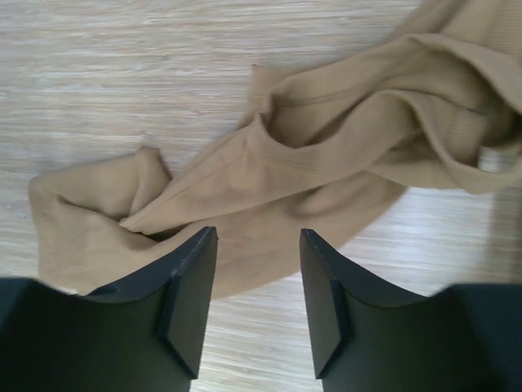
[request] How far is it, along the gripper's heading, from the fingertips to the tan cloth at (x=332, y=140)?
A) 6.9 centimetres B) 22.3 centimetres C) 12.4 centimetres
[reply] A)
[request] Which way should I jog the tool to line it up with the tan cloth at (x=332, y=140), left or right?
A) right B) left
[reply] A)
